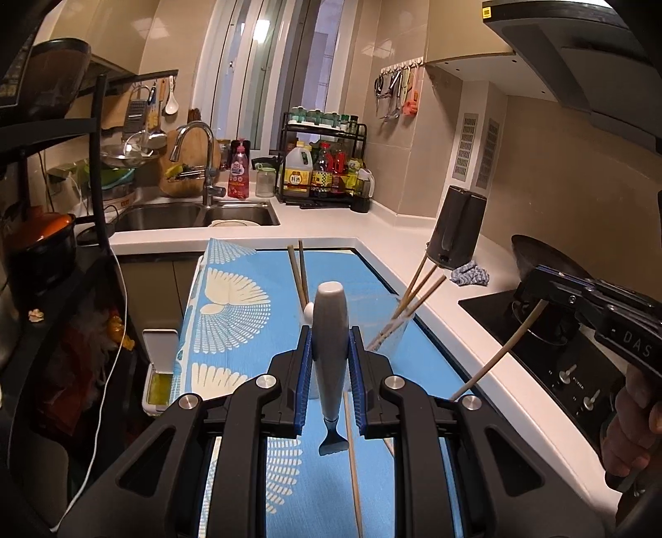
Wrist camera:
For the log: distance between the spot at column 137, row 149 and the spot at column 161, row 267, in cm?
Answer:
roughly 62.3 cm
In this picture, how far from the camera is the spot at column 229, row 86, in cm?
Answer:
roughly 97.6 cm
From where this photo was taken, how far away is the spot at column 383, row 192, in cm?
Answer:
roughly 105.7 cm
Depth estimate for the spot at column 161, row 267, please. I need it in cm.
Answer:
roughly 65.5 cm
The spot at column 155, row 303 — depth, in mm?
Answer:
roughly 699 mm
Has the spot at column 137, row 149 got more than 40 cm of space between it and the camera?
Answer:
yes
